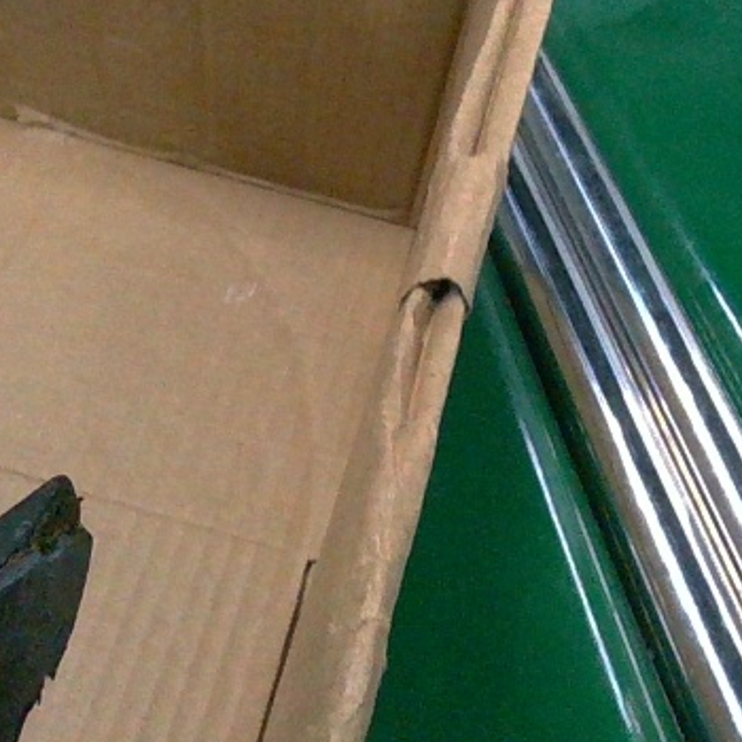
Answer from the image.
How much lateral travel brings the tool tip in line with the box near (102, 107) in cm? Leave out the unit. Positive means left. -> +11.7
fingertips to the box near (102, 107), forward component along the tool axis only in cm? Leave out the unit. -> 26.1
